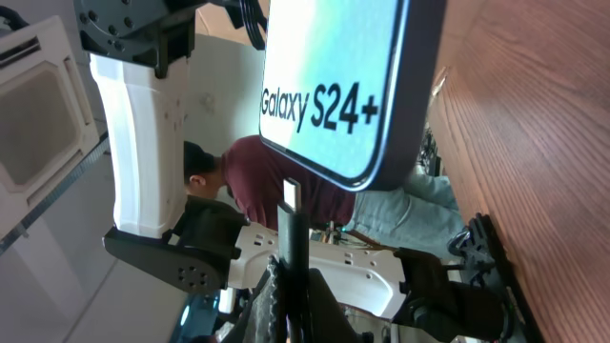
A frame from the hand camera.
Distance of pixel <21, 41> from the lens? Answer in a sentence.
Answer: The estimated depth of pixel <21, 41> from the camera is 174.2 centimeters.
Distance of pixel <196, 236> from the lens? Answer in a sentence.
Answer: The estimated depth of pixel <196, 236> from the camera is 34.2 centimeters.
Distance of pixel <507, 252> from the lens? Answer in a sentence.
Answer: The estimated depth of pixel <507, 252> from the camera is 42.1 centimeters.
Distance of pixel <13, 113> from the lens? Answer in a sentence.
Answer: The estimated depth of pixel <13, 113> from the camera is 183.1 centimeters.
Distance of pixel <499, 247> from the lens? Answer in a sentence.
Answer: The estimated depth of pixel <499, 247> from the camera is 43.0 centimeters.
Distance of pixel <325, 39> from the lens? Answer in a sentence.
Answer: The estimated depth of pixel <325, 39> from the camera is 6.6 centimeters.
